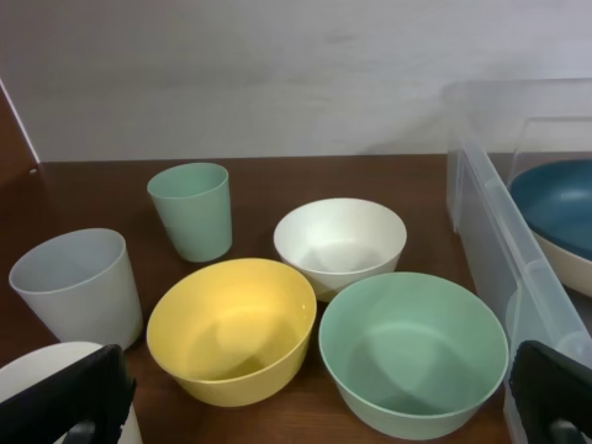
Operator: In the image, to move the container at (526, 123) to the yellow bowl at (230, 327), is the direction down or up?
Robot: Down.
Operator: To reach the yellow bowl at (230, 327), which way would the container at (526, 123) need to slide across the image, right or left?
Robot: Left.
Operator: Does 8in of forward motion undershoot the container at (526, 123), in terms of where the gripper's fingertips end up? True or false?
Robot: True.
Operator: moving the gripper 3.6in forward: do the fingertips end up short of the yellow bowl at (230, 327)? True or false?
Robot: True.
